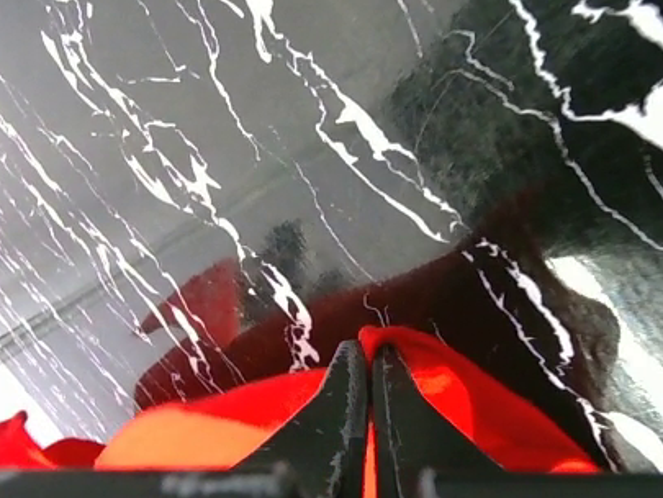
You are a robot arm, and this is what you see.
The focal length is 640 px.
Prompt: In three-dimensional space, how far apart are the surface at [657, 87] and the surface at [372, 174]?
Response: roughly 74 mm

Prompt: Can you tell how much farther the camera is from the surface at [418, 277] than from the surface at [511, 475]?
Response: roughly 138 mm

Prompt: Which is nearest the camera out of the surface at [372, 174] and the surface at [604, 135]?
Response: the surface at [604, 135]

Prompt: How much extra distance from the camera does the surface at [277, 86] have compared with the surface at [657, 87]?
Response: roughly 69 mm

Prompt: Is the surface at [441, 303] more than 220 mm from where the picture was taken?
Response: no

